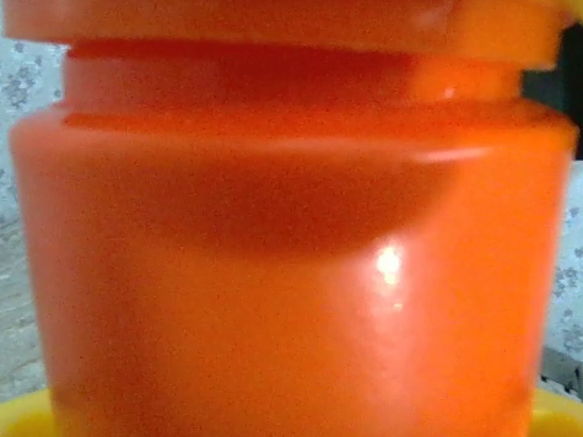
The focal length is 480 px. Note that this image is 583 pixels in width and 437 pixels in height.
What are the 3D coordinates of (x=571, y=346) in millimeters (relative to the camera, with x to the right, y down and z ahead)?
(376, 172, 649)

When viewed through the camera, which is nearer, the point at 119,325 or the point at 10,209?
the point at 119,325

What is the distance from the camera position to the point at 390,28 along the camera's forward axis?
0.133 ft

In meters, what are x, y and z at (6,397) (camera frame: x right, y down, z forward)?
(-0.242, 0.152, 0.406)

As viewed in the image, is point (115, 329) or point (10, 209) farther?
point (10, 209)

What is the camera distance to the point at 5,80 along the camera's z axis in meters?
0.528

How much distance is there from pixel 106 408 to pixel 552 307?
0.697 m

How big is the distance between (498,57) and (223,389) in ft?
0.136

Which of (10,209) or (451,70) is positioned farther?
(10,209)

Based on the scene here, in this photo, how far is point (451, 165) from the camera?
42 mm

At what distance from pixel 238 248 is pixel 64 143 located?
1.9 cm

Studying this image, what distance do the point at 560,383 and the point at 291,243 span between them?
74.7 centimetres

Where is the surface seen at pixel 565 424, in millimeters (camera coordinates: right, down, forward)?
(38, 29, 68)

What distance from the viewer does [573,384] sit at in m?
0.639

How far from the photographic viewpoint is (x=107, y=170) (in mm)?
43

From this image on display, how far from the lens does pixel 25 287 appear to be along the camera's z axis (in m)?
0.514

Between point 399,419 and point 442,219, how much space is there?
0.021 meters

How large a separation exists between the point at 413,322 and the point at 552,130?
0.024 metres

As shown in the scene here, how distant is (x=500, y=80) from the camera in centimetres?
4.8

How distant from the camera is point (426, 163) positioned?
41 millimetres

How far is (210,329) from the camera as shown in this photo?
1.76 inches
